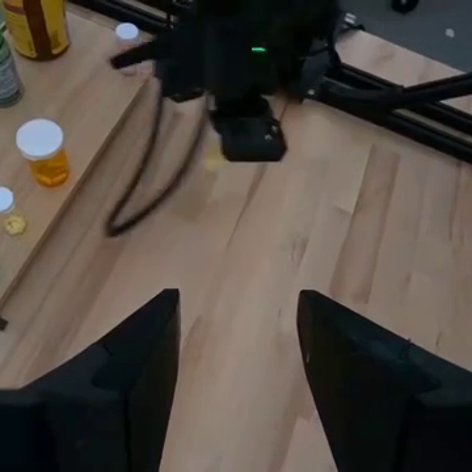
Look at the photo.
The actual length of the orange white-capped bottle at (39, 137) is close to 0.07 m.
